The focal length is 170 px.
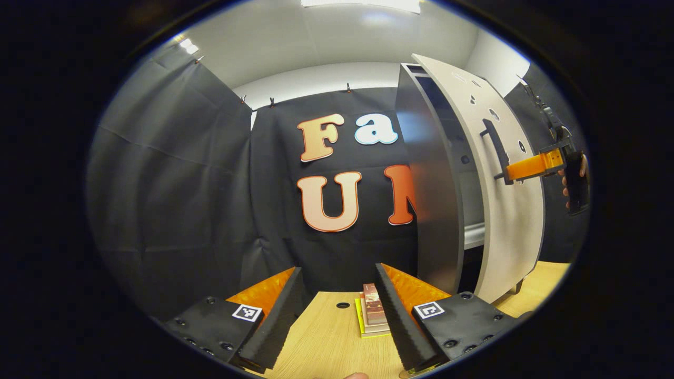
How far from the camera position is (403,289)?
0.092m

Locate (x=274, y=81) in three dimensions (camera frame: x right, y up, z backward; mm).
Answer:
(-736, 1492, -1513)

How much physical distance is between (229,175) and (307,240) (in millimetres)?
524

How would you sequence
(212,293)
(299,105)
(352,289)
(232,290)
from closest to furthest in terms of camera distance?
(212,293)
(232,290)
(352,289)
(299,105)

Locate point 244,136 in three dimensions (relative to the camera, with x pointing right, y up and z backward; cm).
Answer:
(-52.9, 36.2, -83.0)

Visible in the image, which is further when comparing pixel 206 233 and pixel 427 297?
pixel 206 233

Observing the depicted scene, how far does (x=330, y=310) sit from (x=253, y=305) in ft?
2.167

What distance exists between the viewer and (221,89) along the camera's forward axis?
1.975 feet

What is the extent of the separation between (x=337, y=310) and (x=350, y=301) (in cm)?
9.7

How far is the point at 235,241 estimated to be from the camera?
24.33 inches

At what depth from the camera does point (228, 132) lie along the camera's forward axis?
0.700 m

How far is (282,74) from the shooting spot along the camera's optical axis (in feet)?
4.931

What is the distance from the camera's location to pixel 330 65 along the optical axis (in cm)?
143.2

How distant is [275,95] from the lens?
149.8cm

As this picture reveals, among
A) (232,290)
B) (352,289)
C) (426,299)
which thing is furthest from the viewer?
(352,289)

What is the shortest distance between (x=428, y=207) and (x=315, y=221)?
50.7cm

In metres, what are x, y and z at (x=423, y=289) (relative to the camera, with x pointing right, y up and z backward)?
(0.061, -0.077, -0.086)

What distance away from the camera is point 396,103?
1.990ft

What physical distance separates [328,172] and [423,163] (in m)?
0.453

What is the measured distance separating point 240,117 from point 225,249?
0.821 meters

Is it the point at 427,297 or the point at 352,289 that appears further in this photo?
the point at 352,289

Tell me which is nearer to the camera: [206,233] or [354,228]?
[206,233]

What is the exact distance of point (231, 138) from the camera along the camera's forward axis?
72.0 cm
